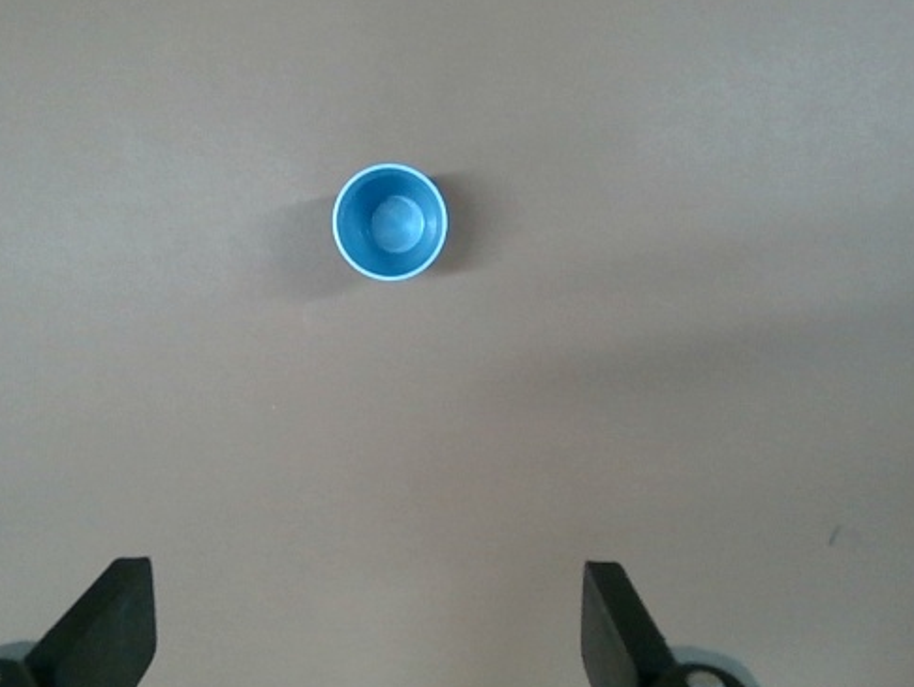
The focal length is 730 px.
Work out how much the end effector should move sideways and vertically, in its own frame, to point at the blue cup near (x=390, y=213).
left 0.009 meters; up 0.117 meters

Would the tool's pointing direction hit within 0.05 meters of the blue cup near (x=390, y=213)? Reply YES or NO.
NO

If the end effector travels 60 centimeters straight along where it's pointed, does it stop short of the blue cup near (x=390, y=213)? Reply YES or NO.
NO

